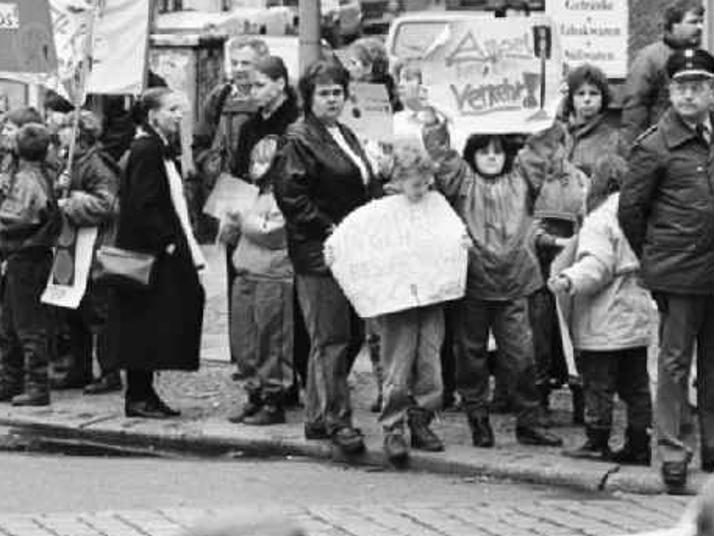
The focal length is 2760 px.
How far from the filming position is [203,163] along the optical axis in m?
14.9

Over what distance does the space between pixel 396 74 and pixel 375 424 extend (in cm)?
442

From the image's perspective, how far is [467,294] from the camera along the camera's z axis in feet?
39.6

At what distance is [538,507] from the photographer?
10.7 m

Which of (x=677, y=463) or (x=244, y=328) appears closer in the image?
(x=677, y=463)

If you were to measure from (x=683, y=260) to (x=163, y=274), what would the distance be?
3.13 metres

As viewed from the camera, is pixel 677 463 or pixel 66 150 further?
pixel 66 150

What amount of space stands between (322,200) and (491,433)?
4.14 ft

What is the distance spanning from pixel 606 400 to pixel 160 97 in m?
2.89

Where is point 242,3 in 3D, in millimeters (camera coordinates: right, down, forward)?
(-2274, -5268, 54984)

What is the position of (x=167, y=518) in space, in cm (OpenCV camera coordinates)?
(-71, 93, 1031)

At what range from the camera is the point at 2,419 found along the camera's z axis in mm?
13185

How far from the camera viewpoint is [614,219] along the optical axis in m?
11.6

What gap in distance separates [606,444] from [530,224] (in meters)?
1.10

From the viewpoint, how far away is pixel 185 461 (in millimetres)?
12149

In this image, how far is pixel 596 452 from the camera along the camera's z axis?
38.8ft

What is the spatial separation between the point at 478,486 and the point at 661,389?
889mm

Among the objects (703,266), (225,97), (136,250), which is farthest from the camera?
(225,97)

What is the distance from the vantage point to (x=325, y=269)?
12.0 meters

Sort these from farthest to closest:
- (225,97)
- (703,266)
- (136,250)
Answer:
1. (225,97)
2. (136,250)
3. (703,266)

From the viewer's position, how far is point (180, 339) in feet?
43.1

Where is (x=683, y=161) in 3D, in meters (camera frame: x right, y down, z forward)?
(1.30, -0.42, 11.03)
